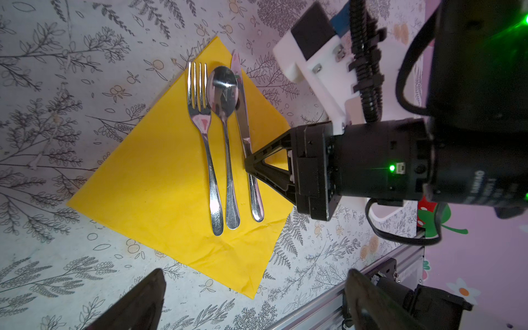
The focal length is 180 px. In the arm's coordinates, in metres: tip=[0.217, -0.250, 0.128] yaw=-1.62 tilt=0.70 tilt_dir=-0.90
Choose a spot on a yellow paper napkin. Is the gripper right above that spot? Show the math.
Yellow paper napkin: at (154, 183)
Going straight down, the gripper lands at: (194, 222)
Gap right in the image: about -0.036 m
Gap up in the image: about 0.040 m
Image right, in the arm's axes = (cos(yaw), sin(yaw)) = (cos(-1.62), sin(-1.62)) = (-0.049, -0.999)
Image up, in the arm's axes = (-sin(yaw), cos(yaw)) = (0.999, -0.049)
Move = gap right * image right + gap up * image up = -0.036 * (-0.049, -0.999) + 0.040 * (0.999, -0.049) = (0.042, 0.034) m
New position = tip + move = (0.217, -0.250) + (0.042, 0.034) = (0.259, -0.216) m
Distance to move = sqrt(0.042^2 + 0.034^2) = 0.054 m
Lined up (within 0.02 m)? 0.054 >= 0.02, so no
